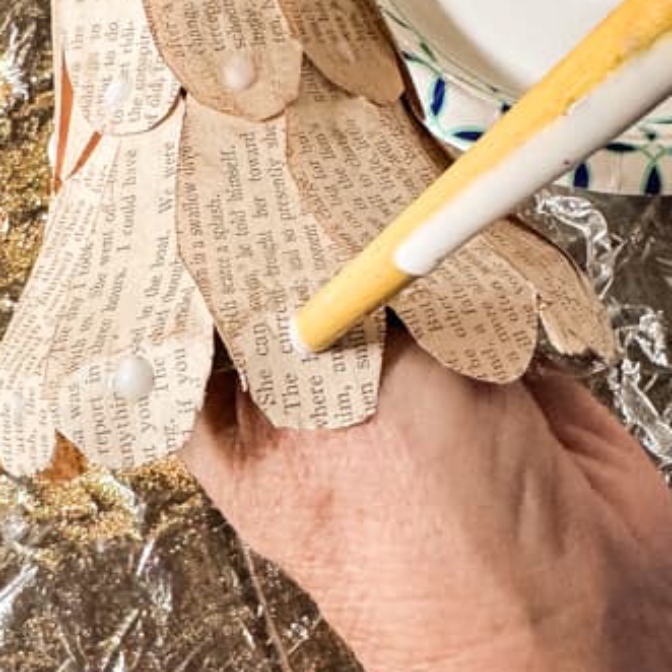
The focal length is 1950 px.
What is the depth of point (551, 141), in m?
0.223
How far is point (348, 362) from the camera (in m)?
0.303
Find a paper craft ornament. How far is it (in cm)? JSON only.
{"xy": [230, 173], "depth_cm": 31.9}
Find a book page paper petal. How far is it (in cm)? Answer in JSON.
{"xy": [132, 319], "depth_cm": 30.7}
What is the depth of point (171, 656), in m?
0.396
